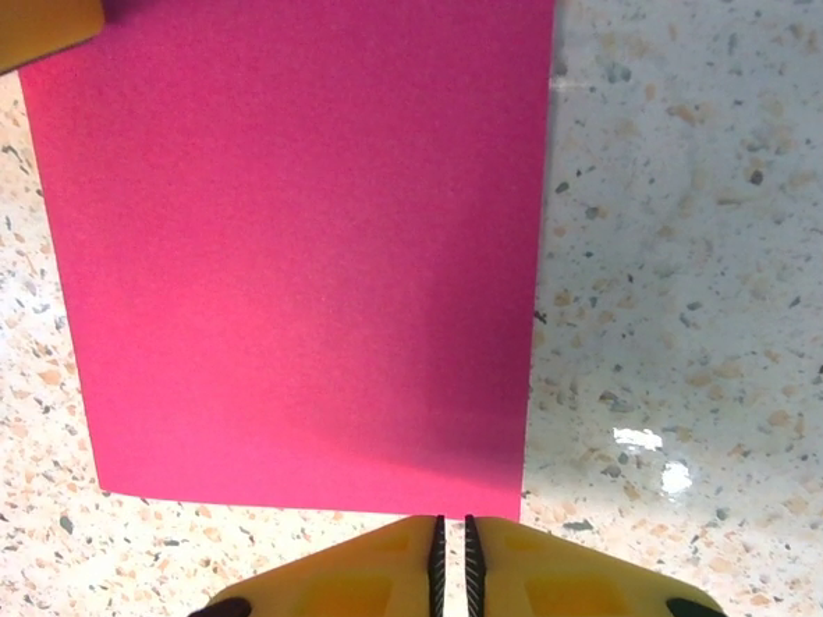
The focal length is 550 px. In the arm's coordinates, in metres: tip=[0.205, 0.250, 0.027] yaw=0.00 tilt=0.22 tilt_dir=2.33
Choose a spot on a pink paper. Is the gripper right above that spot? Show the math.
Pink paper: pixel (293, 187)
Spot straight below the gripper: (470, 480)
Offset right in the image ≈ -0.032 m
Offset up in the image ≈ 0.059 m
Image right, in the arm's axes = (cos(yaw), sin(yaw)) = (cos(0.00), sin(0.00)) = (1.000, 0.000)
Image up, in the arm's axes = (-sin(yaw), cos(yaw)) = (0.000, 1.000)
Move = offset right × image right + offset up × image up = -0.032 × (1.000, 0.000) + 0.059 × (0.000, 1.000) = (-0.032, 0.059) m
Target = tip + move = (0.205, 0.250) + (-0.032, 0.059) = (0.173, 0.309) m
Distance to move = √((-0.032)² + 0.059²) = 0.067 m
Lined up (within 0.02 m)? 0.067 ≥ 0.02, so no
